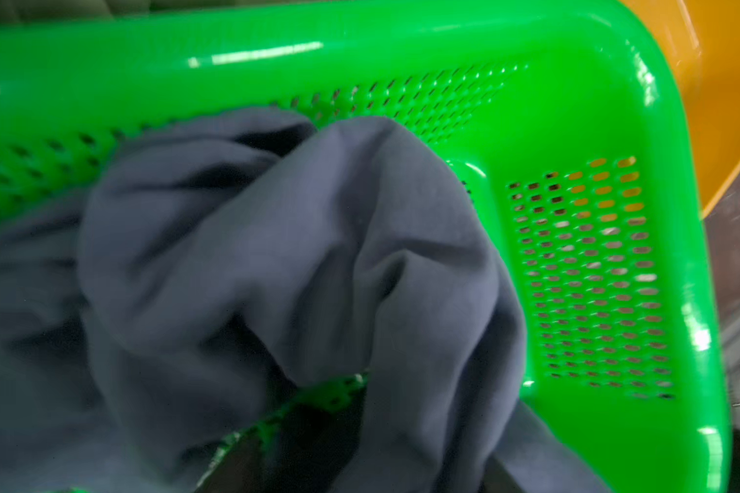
Ignoring left-right and up-down, how far ahead of the fingers along the gripper's pointing direction is the basket located at (527, 77) (centimetres)? Tell me briefly.

The basket located at (527, 77): 11.2 cm.

In the camera on the hand, the basket located at (527, 77) is how much up or down from the gripper center line (centimetres)? Tell me briefly.

Target offset 9.3 cm up.

Where is the basket located at (527, 77) left-right relative to the gripper fingers, and how far (centimetres)? Tell me briefly.

About 7.9 cm right.

